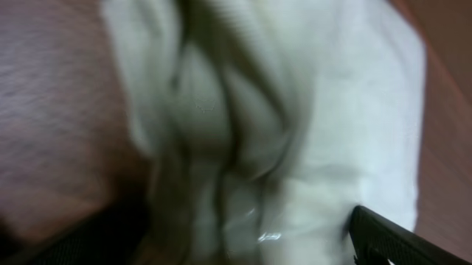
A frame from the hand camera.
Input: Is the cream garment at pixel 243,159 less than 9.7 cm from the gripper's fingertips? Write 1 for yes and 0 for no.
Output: 1
